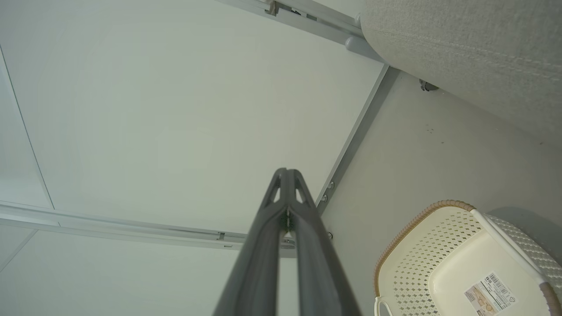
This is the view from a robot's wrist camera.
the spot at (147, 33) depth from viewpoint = 61.6 cm
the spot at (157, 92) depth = 70.8 cm
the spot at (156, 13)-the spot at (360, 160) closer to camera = The spot at (156, 13)
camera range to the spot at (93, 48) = 61.9 cm
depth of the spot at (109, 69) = 65.4 cm
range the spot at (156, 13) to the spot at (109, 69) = 23.4 cm
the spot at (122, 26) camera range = 60.1 cm
